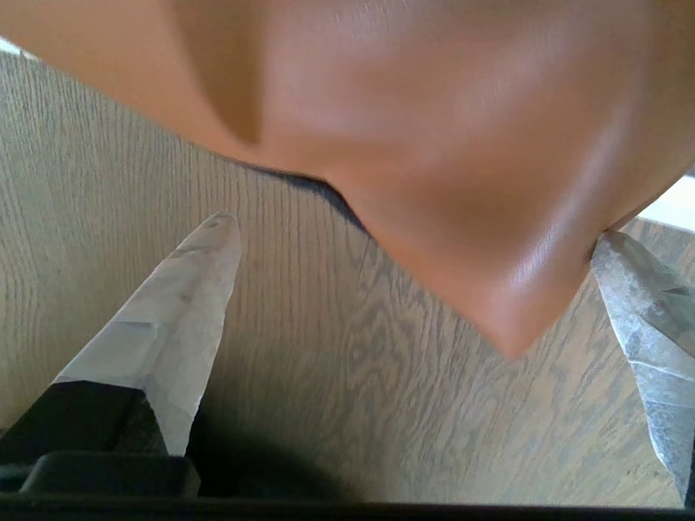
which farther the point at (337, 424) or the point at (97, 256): The point at (337, 424)
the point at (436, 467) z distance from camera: 47 cm
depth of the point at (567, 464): 44 cm
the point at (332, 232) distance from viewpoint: 32 cm
